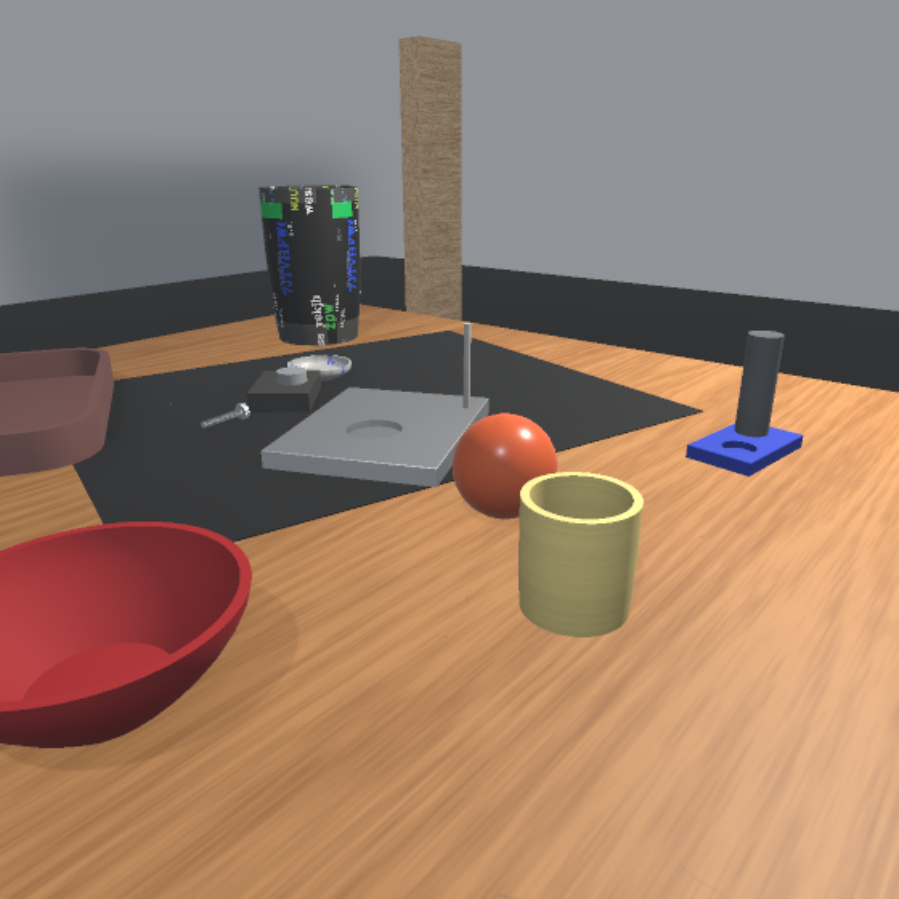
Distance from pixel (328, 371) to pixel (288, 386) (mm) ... 63
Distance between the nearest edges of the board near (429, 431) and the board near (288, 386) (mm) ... 20
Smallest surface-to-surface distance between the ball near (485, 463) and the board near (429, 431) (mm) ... 24
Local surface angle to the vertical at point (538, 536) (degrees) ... 0
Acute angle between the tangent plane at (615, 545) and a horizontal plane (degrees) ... 89
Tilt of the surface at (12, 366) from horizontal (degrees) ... 90
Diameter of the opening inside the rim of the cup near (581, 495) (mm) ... 43
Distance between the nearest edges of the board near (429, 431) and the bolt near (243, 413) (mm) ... 55
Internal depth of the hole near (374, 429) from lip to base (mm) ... 5
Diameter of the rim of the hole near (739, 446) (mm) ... 22
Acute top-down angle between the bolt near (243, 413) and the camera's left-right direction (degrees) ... 56
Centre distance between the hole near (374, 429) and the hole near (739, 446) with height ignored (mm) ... 239
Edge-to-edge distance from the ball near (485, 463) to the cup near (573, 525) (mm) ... 40
